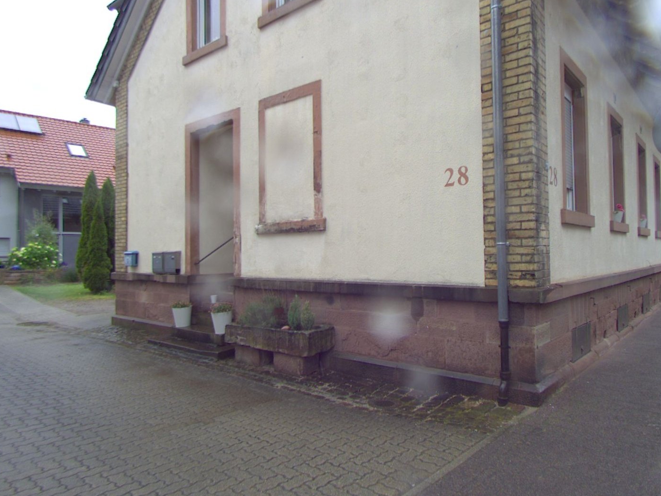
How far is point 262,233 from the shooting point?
7411 millimetres

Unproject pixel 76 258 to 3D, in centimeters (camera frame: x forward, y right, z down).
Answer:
(1722, -927, 39)

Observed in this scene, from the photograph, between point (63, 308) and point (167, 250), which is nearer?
point (167, 250)

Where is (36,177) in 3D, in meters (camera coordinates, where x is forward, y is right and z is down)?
(24.87, -15.51, -3.59)

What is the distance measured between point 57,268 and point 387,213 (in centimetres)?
2183

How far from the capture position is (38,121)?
2993 cm

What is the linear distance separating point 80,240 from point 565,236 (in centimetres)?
1680

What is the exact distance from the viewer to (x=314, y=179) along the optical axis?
6709 mm

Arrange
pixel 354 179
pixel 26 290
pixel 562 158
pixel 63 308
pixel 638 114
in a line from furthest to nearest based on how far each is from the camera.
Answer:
pixel 26 290 → pixel 63 308 → pixel 638 114 → pixel 354 179 → pixel 562 158

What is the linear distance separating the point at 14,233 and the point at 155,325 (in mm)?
20892

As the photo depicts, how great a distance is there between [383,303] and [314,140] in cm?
245

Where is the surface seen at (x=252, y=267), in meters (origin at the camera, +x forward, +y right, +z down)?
(7.60, -1.26, 0.31)

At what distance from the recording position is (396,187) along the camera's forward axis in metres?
5.81

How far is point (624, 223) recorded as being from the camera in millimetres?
8055

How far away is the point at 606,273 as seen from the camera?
697 cm

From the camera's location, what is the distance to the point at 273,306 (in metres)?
6.67

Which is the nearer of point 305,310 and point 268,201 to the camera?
point 305,310

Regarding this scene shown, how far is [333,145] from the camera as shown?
6443mm

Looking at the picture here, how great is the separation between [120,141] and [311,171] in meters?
5.95

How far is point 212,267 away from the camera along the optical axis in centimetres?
912

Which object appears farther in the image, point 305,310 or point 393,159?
point 305,310

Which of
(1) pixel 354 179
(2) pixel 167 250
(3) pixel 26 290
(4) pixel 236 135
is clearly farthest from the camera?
(3) pixel 26 290

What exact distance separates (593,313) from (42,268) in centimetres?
2280
